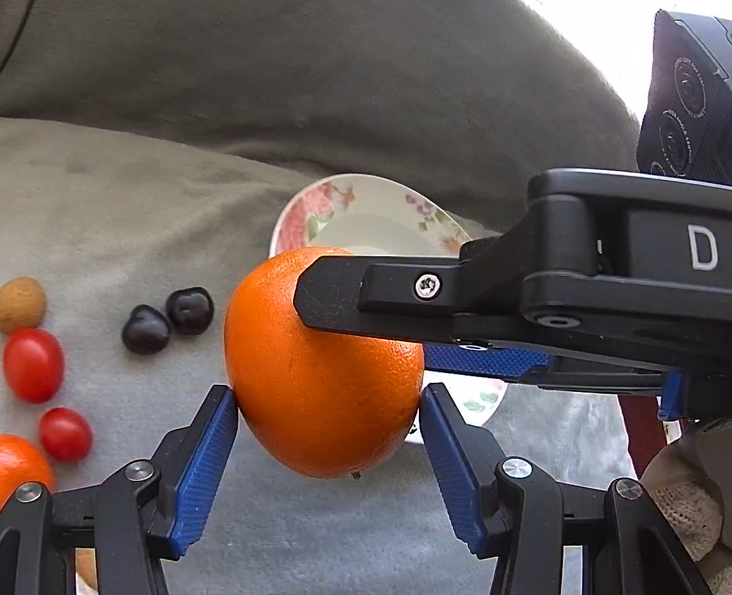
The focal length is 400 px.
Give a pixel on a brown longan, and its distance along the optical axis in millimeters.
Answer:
(19, 304), 125 millimeters

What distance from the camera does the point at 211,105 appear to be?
0.789 feet

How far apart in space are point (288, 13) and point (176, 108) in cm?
10.5

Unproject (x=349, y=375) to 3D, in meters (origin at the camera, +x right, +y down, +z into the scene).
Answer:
(-0.004, 0.020, 0.100)

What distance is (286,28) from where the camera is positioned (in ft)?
0.655

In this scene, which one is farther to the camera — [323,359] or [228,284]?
[228,284]

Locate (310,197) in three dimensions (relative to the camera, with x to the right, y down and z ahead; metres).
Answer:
(-0.033, -0.060, 0.234)

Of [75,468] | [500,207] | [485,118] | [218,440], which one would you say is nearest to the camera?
[218,440]

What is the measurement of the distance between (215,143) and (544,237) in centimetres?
27.6

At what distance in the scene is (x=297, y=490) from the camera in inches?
7.11

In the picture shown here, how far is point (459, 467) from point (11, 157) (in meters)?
0.278

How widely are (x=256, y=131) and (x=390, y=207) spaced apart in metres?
0.115

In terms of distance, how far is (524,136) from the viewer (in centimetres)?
30.9

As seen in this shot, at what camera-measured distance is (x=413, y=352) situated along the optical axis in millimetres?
113

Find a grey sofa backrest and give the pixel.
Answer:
(209,20)

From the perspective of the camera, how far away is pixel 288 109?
258mm

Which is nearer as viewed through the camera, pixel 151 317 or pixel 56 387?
pixel 56 387

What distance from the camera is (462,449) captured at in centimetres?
8.6

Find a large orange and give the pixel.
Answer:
(322,370)

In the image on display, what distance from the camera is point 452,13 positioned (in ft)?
0.667
